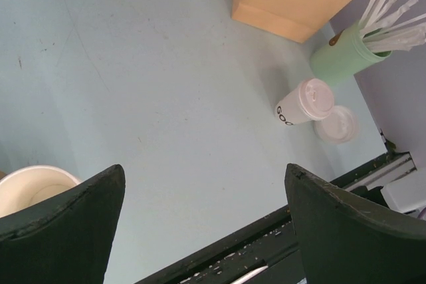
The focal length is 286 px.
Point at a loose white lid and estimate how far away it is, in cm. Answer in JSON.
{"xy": [338, 123], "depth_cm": 69.5}
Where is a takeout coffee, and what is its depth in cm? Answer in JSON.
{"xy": [304, 102], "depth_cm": 56.6}
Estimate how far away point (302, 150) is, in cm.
68.2
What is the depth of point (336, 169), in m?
0.706
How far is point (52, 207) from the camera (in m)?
0.090
